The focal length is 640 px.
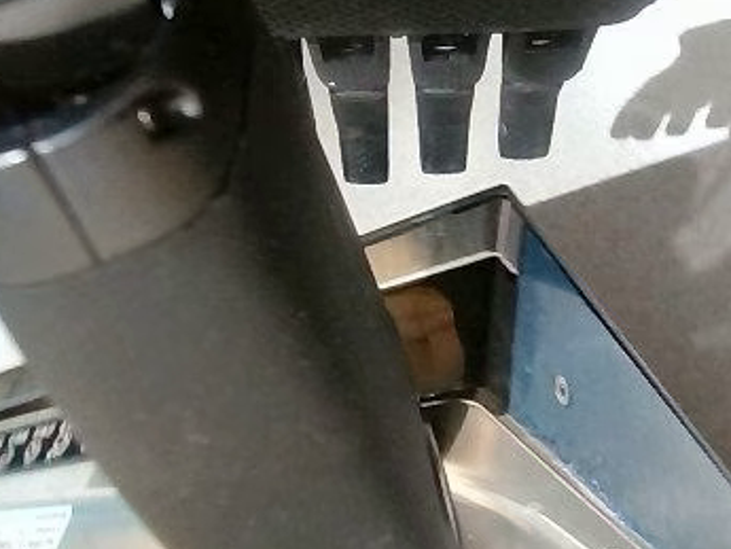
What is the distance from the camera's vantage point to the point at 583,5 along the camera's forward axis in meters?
0.074

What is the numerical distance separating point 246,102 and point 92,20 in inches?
0.54

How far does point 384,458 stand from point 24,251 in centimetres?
4.5

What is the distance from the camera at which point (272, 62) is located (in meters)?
0.064

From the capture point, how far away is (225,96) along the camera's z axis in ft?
0.188

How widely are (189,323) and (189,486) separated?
23mm

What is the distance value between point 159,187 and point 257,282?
0.041 ft

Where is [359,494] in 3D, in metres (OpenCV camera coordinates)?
(-0.001, 0.026, 0.076)

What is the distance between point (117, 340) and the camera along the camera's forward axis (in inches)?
2.40

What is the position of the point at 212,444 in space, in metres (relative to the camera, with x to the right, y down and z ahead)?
(-0.016, 0.018, 0.068)

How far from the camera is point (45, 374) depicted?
0.215 ft

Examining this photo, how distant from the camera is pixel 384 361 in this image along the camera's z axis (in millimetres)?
77

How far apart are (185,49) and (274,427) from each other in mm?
38

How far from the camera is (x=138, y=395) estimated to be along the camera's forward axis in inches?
2.54

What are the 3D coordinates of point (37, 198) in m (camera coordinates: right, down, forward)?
(-0.027, -0.006, 0.054)

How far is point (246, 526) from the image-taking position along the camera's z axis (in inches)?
3.00

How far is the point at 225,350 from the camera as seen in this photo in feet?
0.205
